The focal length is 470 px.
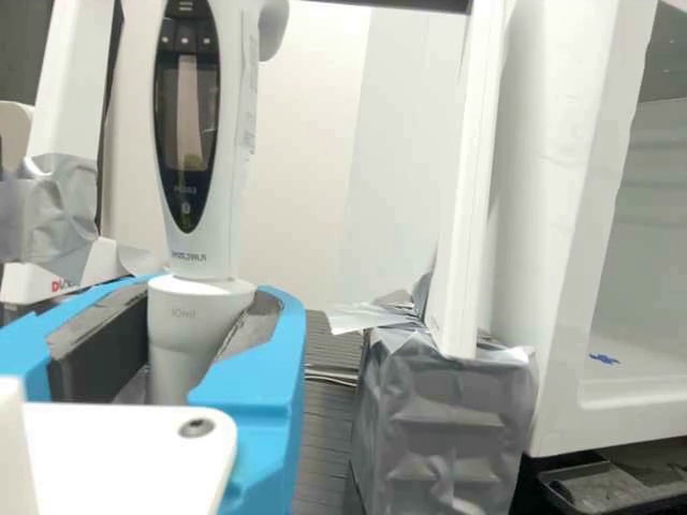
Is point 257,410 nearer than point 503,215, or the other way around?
point 257,410

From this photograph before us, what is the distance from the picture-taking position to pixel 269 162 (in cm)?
108.3

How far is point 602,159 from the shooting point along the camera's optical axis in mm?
288

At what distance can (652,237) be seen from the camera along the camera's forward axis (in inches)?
21.26

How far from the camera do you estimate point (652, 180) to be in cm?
54.5

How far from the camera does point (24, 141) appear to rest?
31.0cm

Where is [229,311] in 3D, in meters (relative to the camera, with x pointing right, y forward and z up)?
(-0.029, 0.114, -0.013)

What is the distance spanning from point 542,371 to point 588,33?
0.701 ft

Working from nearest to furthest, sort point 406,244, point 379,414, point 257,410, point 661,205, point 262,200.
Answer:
point 257,410
point 379,414
point 406,244
point 661,205
point 262,200

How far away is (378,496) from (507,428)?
9.1cm

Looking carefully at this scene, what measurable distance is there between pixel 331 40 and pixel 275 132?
235 millimetres

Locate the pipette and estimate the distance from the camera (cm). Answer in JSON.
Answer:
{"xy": [185, 338], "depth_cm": 11.3}

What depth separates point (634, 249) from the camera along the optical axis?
556 millimetres

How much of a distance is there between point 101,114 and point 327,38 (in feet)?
2.650

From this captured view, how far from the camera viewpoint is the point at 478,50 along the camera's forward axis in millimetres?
295

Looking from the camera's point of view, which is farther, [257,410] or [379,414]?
[379,414]

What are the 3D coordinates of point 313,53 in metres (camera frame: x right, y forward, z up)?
(-0.076, 1.050, 0.456)

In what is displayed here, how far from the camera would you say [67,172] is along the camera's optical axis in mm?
308
